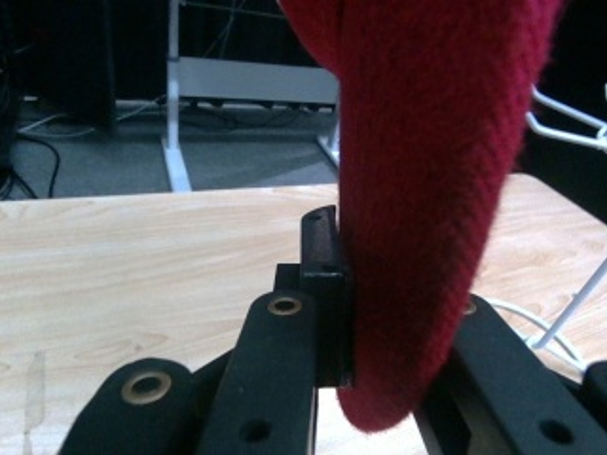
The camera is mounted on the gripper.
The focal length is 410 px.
What's the depth of the spot at pixel 289,105 in this frame, in mm? No need to be exact. Just the number.
2155
Give the 3D distance separating the red fabric at 423,190 and the spot at pixel 169,245. Answer in mm. No need to be exact. Just the number.
361
Which is closer to the camera if you compare the red fabric at 423,190 and the spot at pixel 169,245?
red fabric at 423,190
Can you tell how far the spot at pixel 33,33 is from the camera, in mm? No need to be exact. Just the number.
1519
